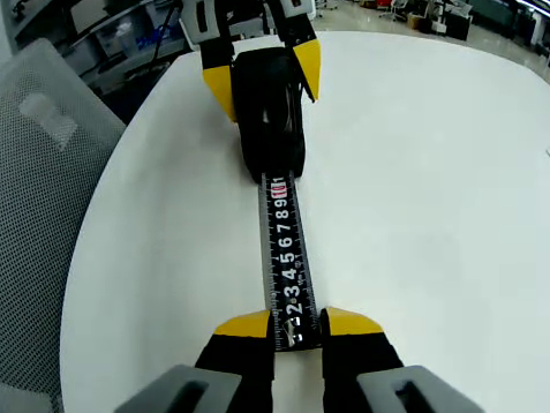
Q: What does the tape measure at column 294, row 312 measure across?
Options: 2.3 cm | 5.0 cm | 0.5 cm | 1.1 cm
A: 2.3 cm
